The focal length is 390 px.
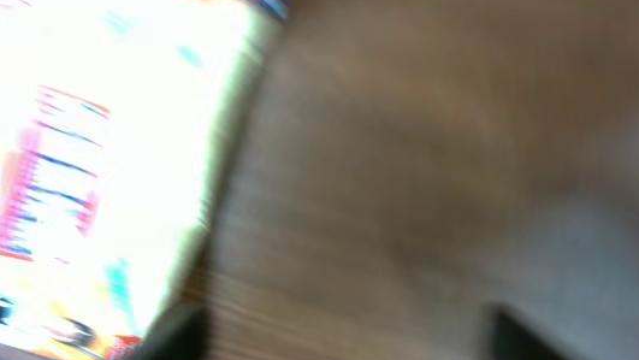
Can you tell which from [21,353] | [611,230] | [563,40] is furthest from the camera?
[21,353]

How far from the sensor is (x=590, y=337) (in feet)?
0.686

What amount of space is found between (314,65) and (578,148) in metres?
0.133

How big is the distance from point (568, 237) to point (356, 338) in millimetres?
130

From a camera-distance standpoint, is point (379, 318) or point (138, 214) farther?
point (379, 318)

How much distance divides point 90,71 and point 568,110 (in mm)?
218

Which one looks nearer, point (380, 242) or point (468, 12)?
point (468, 12)

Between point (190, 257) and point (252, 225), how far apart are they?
0.042 meters

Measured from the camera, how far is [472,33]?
0.172 meters

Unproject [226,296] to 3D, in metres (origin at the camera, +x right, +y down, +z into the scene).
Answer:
(-0.054, 0.069, 0.232)

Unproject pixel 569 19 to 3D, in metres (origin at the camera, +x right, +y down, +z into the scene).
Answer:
(0.110, -0.070, 0.164)

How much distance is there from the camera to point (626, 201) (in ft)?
0.604

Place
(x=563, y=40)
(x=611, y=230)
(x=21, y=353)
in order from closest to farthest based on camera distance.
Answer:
(x=563, y=40), (x=611, y=230), (x=21, y=353)

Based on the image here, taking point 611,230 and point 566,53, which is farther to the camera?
point 611,230

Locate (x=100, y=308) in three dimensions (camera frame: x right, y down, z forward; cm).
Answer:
(-11.8, 7.0, 21.6)

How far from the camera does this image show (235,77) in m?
0.190

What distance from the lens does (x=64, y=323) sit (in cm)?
22.3

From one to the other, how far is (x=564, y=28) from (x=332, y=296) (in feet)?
0.581

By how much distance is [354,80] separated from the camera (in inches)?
7.29

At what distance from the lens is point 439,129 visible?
18.6cm

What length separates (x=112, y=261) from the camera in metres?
0.206

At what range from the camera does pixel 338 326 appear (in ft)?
0.748

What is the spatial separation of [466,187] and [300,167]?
0.085 metres
